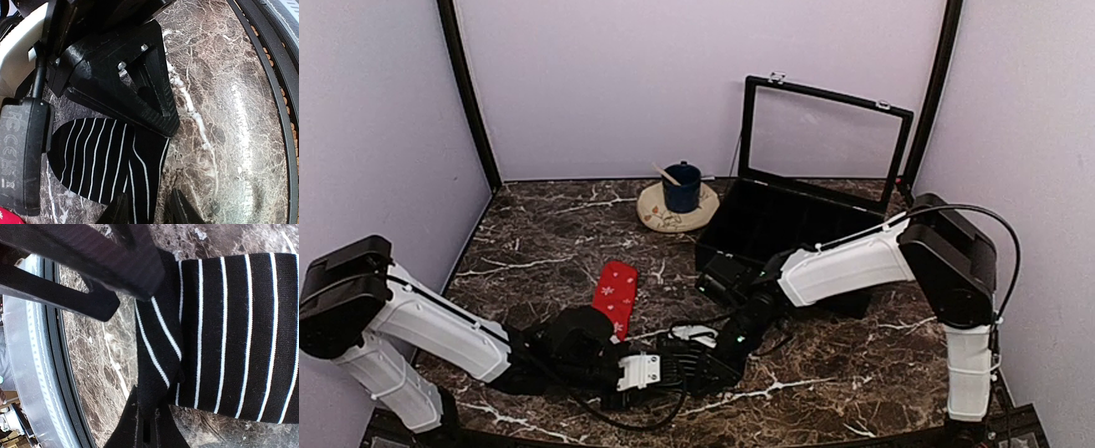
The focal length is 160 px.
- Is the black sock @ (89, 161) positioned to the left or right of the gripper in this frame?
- Left
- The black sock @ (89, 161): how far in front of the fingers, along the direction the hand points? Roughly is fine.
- Roughly 5 cm
